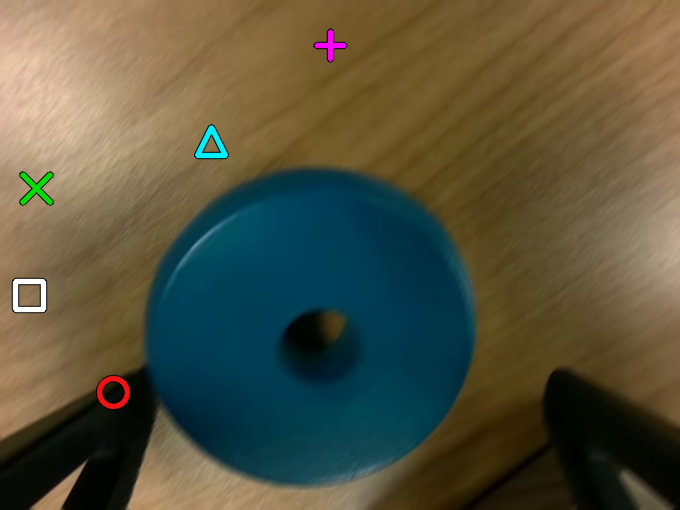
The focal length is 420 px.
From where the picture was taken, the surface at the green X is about 0.083 metres away.
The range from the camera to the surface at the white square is 0.087 metres.
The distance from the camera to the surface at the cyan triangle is 0.085 metres.
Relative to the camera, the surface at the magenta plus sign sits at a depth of 0.084 metres.
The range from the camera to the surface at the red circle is 0.073 metres.
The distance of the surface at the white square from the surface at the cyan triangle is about 0.051 metres.
